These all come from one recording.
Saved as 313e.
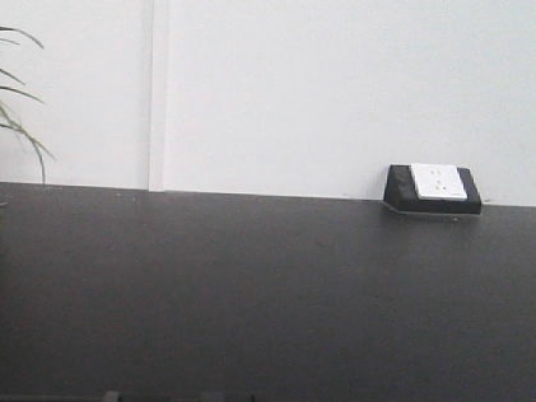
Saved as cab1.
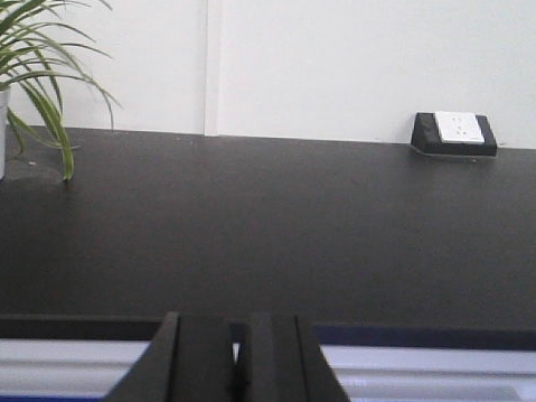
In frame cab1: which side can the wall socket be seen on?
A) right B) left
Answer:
A
